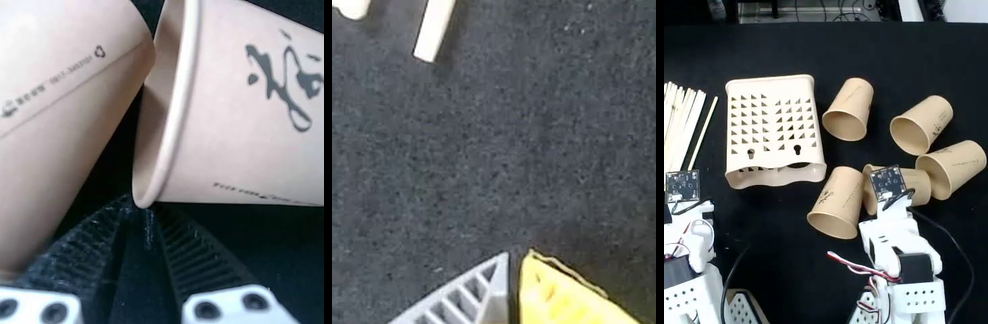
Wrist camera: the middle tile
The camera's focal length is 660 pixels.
| depth at the point at 479,158 | 13.9 cm |
| depth reading for the point at 394,233 | 14.2 cm |
| the point at 633,242 depth estimate | 13.1 cm |
| Distance (the point at 639,234, the point at 575,2) | 5.0 cm |
| the point at 334,164 depth | 14.6 cm |
| the point at 639,234 z-depth | 13.1 cm |
| depth at the point at 575,2 | 13.8 cm |
